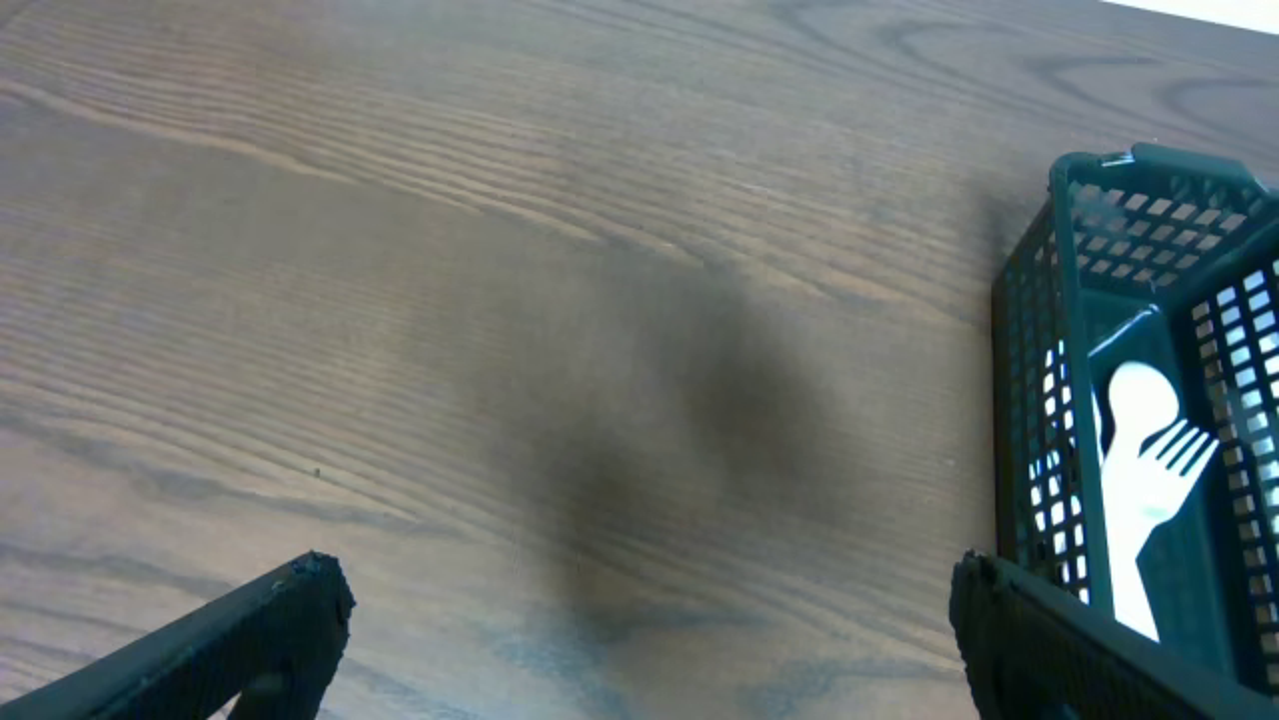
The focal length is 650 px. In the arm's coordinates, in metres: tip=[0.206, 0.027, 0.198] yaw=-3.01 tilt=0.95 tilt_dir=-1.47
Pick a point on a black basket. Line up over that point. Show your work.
Black basket: at (1140, 279)
Going straight down, the gripper lands at: (613, 667)
Gap right in the image ≈ 0.291 m
Gap up in the image ≈ 0.202 m
Image right, in the arm's axes = (cos(yaw), sin(yaw)) = (cos(-3.01), sin(-3.01)) = (-0.991, -0.131)
Image up, in the arm's axes = (-sin(yaw), cos(yaw)) = (0.131, -0.991)
Move = gap right × image right + gap up × image up = 0.291 × (-0.991, -0.131) + 0.202 × (0.131, -0.991) = (-0.262, -0.238) m
New position = tip + move = (0.206, 0.027) + (-0.262, -0.238) = (-0.056, -0.211) m
Length of the move = √((-0.262)² + (-0.238)²) = 0.354 m
Lined up to begin with (within 0.02 m)? 0.354 ≥ 0.02, so no
